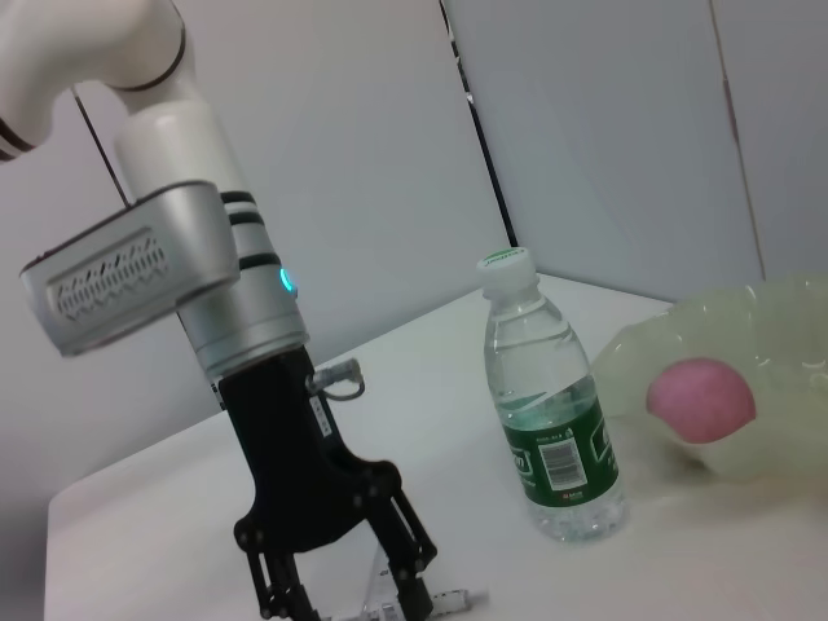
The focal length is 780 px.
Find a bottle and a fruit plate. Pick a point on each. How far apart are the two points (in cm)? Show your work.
Bottle: at (550, 414), depth ≈ 44.3 cm
Fruit plate: at (776, 337), depth ≈ 57.9 cm
Difference across the image ≈ 19.1 cm
Depth difference = 57.9 - 44.3 = 13.6 cm
Straight-line distance = √(difference across the image² + depth difference²) = √(19.1² + 13.6²) = 23.4 cm
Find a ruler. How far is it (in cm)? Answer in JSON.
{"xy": [381, 588], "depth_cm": 49.6}
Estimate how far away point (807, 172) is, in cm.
54.9
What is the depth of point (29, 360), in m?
0.813
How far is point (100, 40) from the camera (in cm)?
37.3
